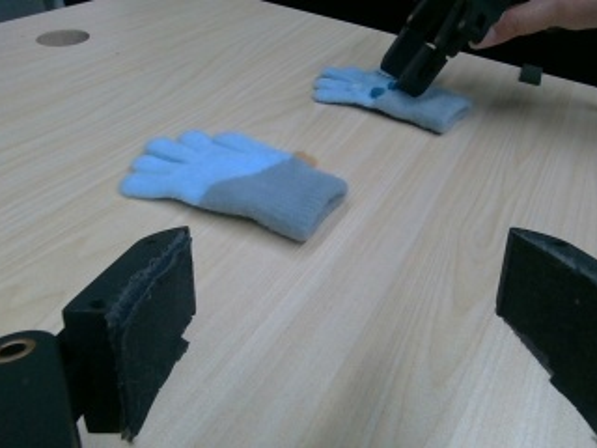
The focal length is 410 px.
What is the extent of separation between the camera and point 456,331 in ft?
0.62

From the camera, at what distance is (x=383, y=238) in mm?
232

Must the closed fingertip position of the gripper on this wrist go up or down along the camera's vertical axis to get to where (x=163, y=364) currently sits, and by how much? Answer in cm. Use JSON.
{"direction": "down", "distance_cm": 2.0}

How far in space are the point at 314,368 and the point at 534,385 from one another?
0.313 feet

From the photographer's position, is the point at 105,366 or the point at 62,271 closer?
the point at 105,366

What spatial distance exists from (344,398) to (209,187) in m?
0.14

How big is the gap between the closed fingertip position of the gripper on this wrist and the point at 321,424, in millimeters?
83

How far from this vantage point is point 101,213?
23.6cm

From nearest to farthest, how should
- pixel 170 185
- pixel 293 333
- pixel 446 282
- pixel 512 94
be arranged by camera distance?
pixel 293 333 → pixel 446 282 → pixel 170 185 → pixel 512 94

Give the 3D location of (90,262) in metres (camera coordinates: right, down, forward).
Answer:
(-0.106, 0.020, 0.210)

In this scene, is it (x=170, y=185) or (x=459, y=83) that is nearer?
(x=170, y=185)

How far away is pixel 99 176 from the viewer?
0.26 m

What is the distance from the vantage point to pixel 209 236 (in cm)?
22.7

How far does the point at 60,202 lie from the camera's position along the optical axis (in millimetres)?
241

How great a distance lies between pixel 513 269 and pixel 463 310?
11.9cm

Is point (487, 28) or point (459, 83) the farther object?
point (459, 83)

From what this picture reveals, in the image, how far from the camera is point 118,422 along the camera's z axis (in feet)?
0.23

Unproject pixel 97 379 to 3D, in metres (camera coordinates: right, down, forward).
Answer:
(-0.032, 0.025, 0.066)

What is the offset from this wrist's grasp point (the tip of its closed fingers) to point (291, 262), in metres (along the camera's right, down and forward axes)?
(-0.017, 0.013, 0.103)

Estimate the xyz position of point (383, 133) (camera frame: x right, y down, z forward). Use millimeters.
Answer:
(66, -71, 314)

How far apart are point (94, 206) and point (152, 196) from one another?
0.03 meters

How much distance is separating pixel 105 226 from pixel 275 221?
9.6 centimetres

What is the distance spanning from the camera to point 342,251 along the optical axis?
0.22m

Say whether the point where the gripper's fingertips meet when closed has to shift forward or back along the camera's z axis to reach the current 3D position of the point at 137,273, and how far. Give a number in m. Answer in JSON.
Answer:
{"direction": "back", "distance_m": 0.038}

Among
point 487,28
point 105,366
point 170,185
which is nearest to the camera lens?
point 105,366

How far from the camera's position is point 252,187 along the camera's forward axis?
0.761 ft

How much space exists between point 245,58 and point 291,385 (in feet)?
1.09
